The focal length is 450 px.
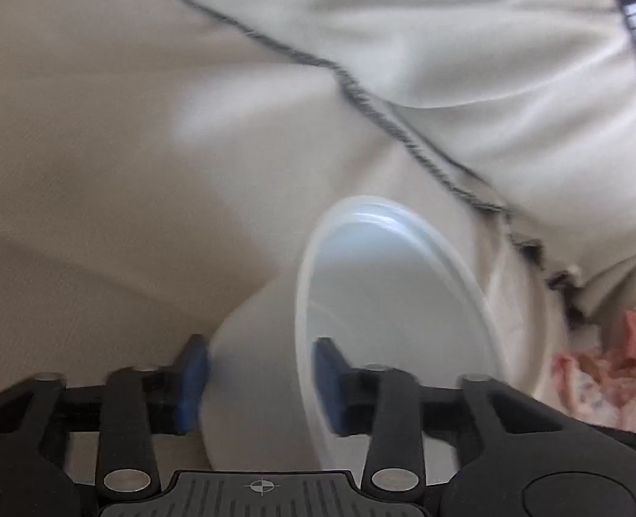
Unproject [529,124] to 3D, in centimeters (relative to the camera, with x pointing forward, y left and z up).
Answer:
(44.4, -23.3, 14.1)

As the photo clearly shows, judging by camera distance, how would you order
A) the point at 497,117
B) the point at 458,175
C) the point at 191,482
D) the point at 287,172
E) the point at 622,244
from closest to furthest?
the point at 191,482 → the point at 287,172 → the point at 497,117 → the point at 458,175 → the point at 622,244

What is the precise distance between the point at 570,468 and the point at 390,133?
36.2cm

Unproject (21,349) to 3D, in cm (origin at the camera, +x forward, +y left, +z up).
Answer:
(13.3, 10.2, -3.3)

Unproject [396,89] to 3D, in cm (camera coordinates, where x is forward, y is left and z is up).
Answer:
(39.5, -7.5, 15.3)

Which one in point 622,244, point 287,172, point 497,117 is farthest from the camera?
point 622,244

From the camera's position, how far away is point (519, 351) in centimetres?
44.7

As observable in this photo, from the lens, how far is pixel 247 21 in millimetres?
291

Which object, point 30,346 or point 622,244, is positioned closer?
point 30,346

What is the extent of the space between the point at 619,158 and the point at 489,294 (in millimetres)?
313

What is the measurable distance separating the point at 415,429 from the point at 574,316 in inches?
31.24

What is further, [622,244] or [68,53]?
[622,244]

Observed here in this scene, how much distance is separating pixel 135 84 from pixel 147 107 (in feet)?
0.05

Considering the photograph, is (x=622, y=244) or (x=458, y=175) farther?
(x=622, y=244)

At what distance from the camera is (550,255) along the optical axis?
24.44 inches

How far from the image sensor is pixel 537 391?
17.08 inches

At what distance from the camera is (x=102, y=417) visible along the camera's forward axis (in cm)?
7.5

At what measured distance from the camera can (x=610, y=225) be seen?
64.4 centimetres

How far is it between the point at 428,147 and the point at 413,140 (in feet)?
0.13

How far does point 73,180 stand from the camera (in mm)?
166

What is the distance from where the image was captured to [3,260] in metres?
0.14

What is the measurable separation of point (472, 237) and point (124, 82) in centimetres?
36.6

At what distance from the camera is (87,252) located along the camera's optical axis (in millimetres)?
162
